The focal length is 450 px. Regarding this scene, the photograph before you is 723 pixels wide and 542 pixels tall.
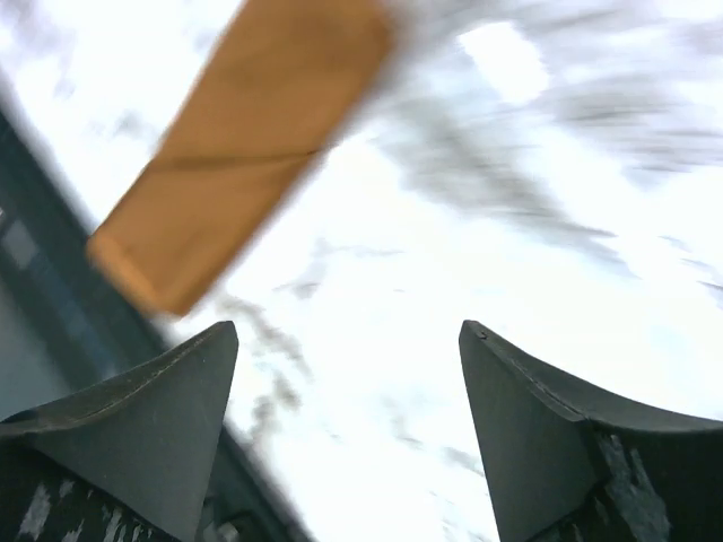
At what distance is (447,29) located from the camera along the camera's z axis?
22.8 cm

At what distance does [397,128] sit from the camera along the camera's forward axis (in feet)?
0.81

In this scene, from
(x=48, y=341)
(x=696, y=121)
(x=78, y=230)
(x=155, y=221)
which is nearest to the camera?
(x=696, y=121)

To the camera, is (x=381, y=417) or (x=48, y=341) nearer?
(x=381, y=417)

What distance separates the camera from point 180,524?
10.3cm

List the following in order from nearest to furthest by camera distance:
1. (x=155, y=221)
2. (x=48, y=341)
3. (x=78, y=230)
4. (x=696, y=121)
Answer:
(x=696, y=121), (x=155, y=221), (x=78, y=230), (x=48, y=341)

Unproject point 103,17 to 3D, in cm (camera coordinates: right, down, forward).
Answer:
(-17.8, -17.5, 29.9)

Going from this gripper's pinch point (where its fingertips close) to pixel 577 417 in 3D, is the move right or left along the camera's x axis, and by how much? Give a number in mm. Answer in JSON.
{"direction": "right", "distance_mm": 40}

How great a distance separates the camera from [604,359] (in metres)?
0.24

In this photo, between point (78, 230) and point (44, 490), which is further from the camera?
point (78, 230)

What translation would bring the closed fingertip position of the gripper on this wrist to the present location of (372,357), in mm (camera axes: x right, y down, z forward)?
(11, 34, 137)

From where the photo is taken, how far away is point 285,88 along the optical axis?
24.5cm

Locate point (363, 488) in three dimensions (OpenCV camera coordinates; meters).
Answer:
(-0.001, 0.152, 0.312)

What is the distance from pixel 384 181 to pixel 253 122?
83mm

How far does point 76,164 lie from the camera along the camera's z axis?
1.108 ft

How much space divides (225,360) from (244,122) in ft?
0.56

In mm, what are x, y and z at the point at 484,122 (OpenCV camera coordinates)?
(63, -79, 232)

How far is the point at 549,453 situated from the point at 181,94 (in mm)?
303

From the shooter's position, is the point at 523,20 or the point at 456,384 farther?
the point at 456,384

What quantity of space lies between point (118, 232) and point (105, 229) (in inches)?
0.44

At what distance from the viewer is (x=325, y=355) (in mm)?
298

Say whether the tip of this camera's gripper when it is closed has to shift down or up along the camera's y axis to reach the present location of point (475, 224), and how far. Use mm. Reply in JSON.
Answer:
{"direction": "up", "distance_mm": 47}

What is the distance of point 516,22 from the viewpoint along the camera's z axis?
21.6 cm

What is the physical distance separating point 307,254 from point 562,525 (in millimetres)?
228

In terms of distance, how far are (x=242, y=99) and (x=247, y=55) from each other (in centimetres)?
2.4

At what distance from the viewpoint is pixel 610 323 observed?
232mm

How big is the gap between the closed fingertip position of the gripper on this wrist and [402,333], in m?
0.13
